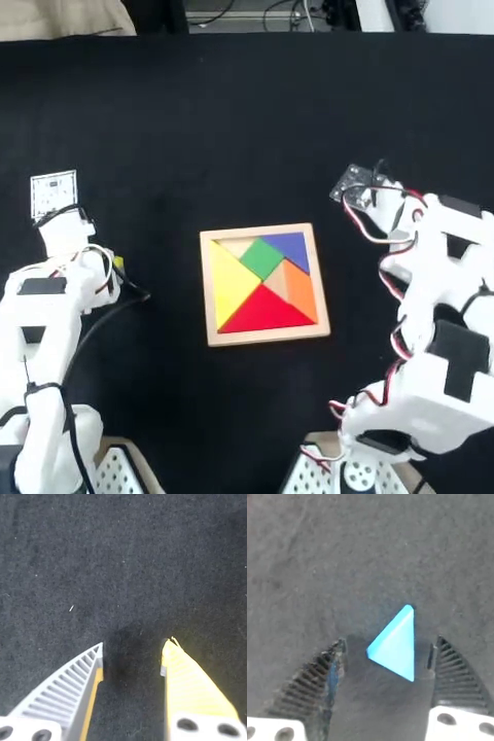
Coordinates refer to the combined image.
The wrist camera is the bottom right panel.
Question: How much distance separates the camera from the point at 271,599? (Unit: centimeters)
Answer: 11.0 centimeters

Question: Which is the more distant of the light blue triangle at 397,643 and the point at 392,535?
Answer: the light blue triangle at 397,643

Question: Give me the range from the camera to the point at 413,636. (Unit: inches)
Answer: 5.5 inches

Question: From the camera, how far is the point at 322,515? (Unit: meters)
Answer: 0.100 meters

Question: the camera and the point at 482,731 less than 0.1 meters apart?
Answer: yes

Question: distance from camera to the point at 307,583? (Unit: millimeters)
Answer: 111 millimeters

